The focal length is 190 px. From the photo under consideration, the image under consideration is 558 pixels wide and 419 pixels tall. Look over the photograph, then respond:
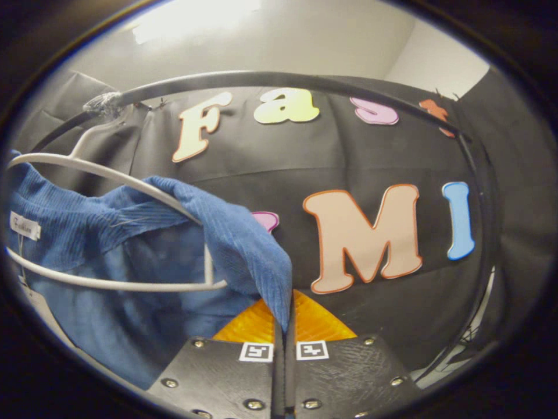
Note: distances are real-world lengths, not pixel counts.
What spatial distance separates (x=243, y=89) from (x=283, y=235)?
0.75 m

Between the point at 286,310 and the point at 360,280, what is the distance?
0.43 m

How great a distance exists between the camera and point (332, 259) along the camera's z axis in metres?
0.45

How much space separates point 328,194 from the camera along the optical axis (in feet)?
1.55

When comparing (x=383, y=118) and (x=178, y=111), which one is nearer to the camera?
(x=383, y=118)

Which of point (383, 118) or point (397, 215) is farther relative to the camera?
point (383, 118)

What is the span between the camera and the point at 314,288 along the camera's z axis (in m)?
0.45

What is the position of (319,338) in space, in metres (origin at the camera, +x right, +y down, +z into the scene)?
(0.020, 0.073, 0.070)

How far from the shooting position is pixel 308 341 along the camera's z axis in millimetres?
68

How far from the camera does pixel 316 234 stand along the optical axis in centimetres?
46.9

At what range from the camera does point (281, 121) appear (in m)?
0.59

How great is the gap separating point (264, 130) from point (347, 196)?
371 millimetres

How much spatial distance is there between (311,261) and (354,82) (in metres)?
0.92

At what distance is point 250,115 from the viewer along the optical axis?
61.4 cm

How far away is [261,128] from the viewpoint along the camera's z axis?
58.8 cm

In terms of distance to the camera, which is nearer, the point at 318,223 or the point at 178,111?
the point at 318,223

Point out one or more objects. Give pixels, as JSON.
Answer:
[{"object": "white hanger", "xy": [105, 171]}]

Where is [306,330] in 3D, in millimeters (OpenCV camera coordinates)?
(15, 73, 79)
